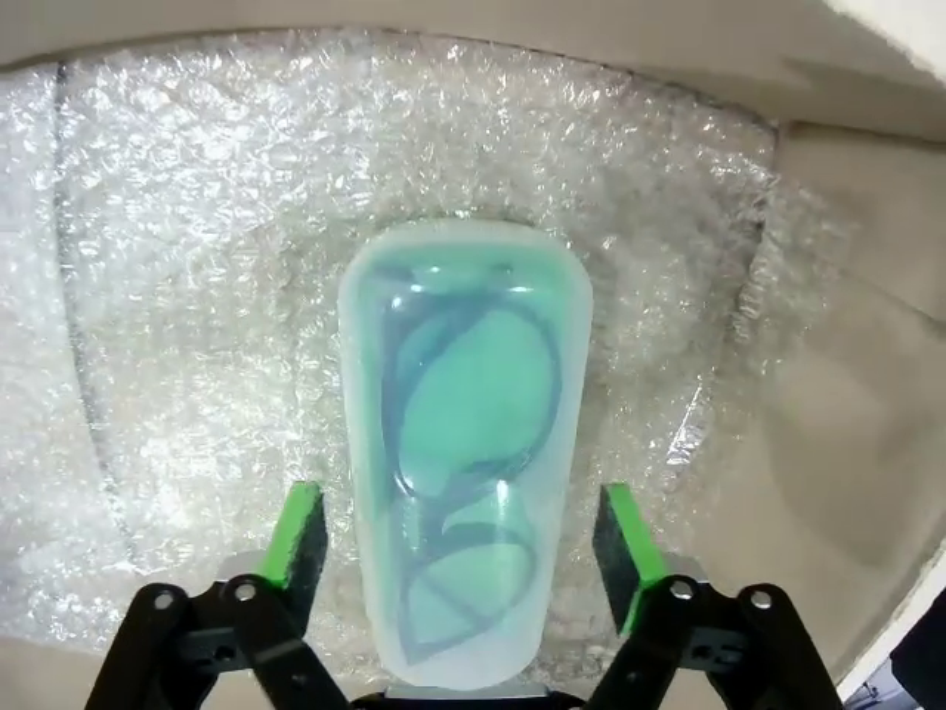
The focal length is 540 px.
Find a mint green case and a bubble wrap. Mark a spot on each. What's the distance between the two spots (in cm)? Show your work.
Mint green case: at (466, 445), depth ≈ 13.8 cm
Bubble wrap: at (179, 266), depth ≈ 13.5 cm
Offset in the image plane ≈ 9.5 cm
Depth offset = 13.8 − 13.5 = 0.3 cm
Straight-line distance = √(offset in the image plane² + depth offset²) = √(9.5² + 0.3²) = 9.5 cm
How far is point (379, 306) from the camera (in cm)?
12.5
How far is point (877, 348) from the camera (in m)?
0.103
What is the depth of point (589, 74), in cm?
12.1
